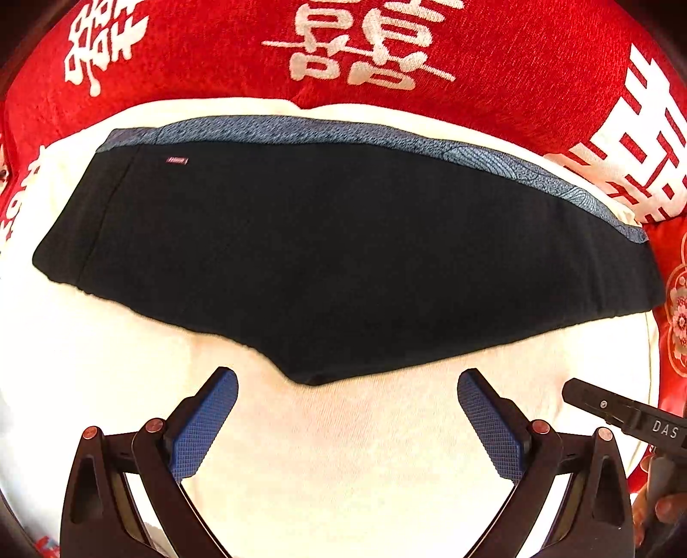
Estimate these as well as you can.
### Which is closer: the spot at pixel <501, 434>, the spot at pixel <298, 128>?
The spot at pixel <501, 434>.

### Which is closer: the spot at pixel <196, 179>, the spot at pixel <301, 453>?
The spot at pixel <301, 453>.

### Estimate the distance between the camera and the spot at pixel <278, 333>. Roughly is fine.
About 174 millimetres.

